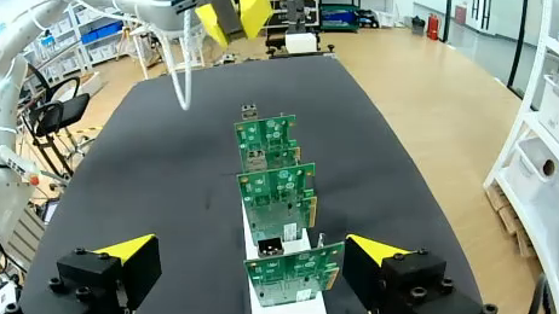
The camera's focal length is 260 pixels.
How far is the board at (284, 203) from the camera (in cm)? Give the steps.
Physical span ≈ 6.7 cm
Edge pixels: (246, 210), (316, 199)
Apparent span = √((316 - 246)² + (210 - 199)²) = 71 px
Depth = focal length × physical span / apparent span = 260 × 6.7 / 71 = 24.5 cm
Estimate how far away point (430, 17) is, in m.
3.064
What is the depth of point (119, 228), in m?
0.348
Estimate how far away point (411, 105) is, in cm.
182.2
